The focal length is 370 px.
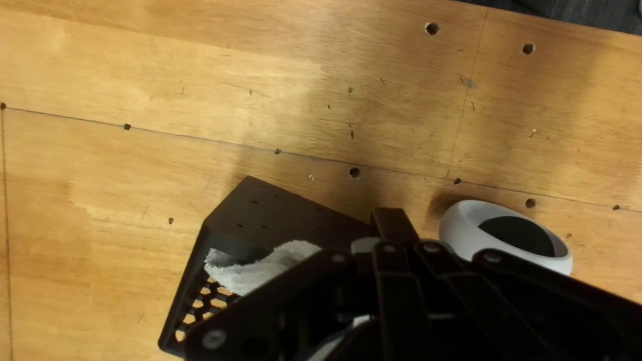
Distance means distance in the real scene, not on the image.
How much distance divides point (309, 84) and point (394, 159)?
0.096 metres

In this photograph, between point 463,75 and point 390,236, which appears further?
point 463,75

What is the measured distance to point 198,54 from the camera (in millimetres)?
298

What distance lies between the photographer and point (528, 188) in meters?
0.325

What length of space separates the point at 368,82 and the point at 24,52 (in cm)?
27.9

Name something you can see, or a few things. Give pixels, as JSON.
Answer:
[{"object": "white ring-shaped controller", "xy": [464, 225]}, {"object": "basket", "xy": [275, 215]}, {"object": "towel", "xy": [251, 274]}]

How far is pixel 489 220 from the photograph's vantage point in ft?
0.982

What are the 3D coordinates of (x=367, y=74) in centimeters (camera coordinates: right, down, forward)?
(3.7, -8.9, 30.4)

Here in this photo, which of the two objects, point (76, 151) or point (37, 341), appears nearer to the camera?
point (76, 151)

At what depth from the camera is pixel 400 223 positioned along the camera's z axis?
0.149 m

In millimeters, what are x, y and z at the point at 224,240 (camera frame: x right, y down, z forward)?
(-50, 30, 189)

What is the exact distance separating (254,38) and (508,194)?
0.839 feet

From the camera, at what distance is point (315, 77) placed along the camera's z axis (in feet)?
0.996

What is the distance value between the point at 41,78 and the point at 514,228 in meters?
0.403

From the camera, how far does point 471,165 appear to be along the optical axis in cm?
32.0

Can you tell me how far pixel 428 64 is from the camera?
0.302 meters

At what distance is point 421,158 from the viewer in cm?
31.9

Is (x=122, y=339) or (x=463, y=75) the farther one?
(x=122, y=339)
